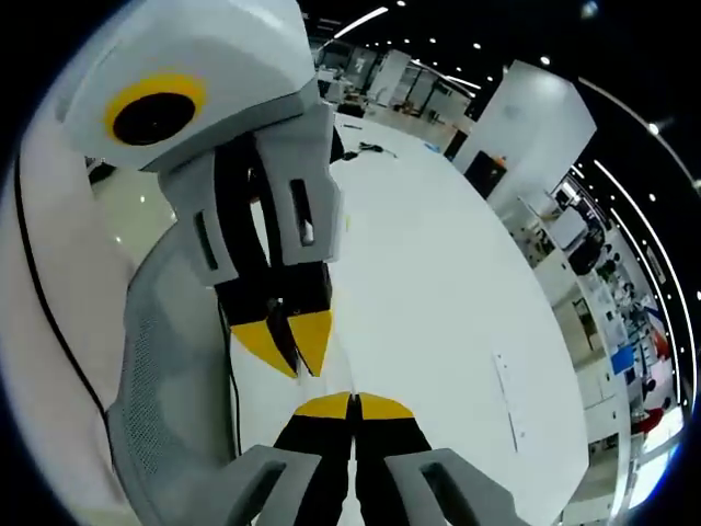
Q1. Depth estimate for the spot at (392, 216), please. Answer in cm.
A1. It's roughly 66.7 cm from the lens.

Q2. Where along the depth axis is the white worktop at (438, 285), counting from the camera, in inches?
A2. Looks like 22.0 in.

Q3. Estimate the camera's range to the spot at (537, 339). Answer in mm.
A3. Depth: 599 mm.

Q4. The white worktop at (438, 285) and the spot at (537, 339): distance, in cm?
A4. Just about 46.9 cm.

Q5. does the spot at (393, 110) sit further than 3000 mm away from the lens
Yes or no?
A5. Yes

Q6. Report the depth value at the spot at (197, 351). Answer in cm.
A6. Maybe 26.6 cm.

